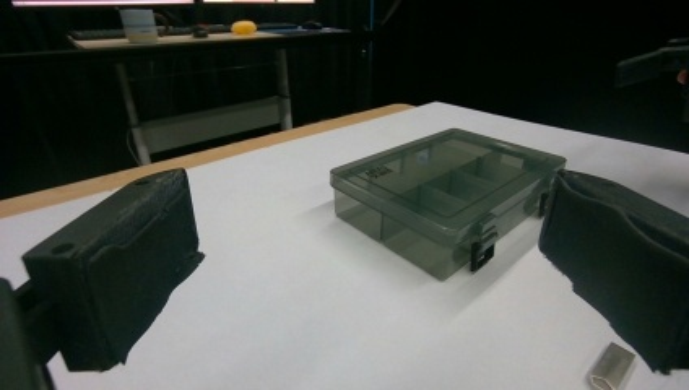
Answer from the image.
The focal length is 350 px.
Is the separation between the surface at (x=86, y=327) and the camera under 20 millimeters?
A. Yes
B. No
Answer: B
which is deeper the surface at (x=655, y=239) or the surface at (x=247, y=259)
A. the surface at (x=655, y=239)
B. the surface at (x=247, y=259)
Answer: B
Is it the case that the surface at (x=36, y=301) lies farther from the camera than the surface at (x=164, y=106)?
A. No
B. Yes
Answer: A
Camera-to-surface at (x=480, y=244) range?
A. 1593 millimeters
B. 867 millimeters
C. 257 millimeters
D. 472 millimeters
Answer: C
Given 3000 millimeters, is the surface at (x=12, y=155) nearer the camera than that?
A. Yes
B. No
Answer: A
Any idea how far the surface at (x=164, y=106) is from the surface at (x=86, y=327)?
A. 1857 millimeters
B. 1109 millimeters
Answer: A
